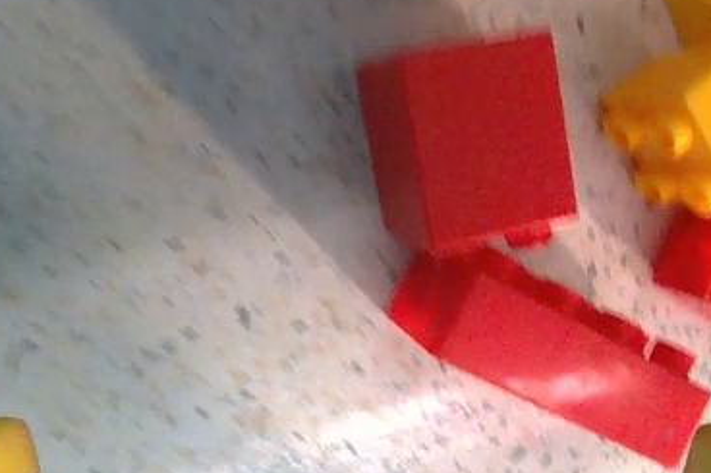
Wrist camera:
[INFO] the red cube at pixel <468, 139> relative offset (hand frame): Right by 0.02 metres, up by 0.02 metres, forward by 0.06 metres.
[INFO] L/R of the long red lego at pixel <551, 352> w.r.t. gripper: Right.
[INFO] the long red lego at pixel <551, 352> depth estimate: 0.15 metres.
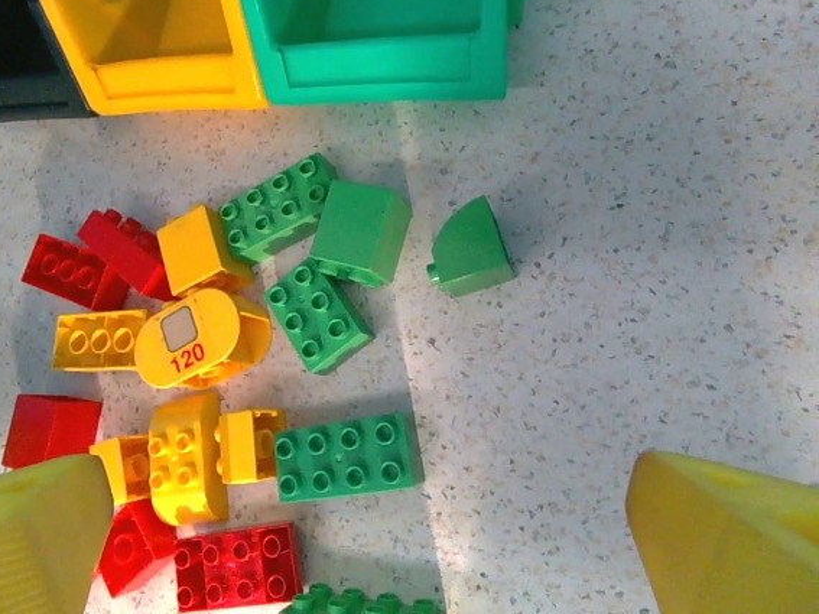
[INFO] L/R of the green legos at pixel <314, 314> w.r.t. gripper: Left.
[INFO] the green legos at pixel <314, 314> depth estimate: 0.27 metres.
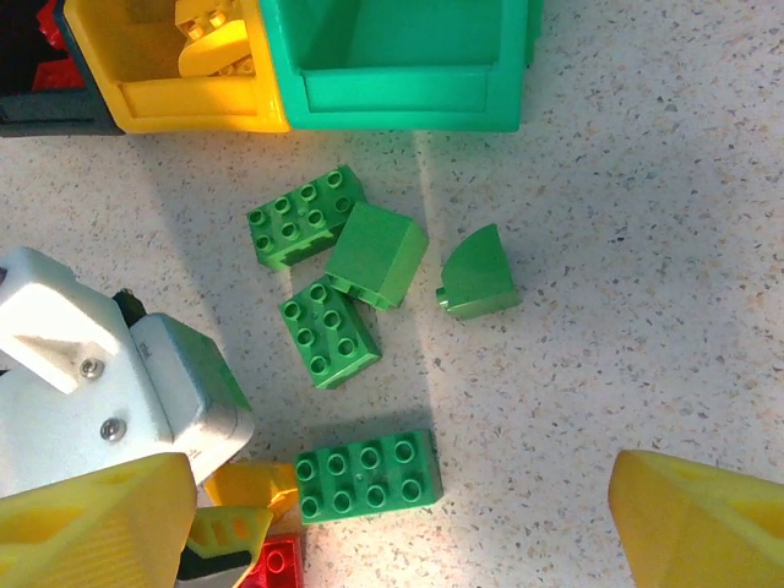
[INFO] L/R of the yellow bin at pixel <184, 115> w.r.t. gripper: Left.
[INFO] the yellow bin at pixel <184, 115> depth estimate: 0.28 metres.
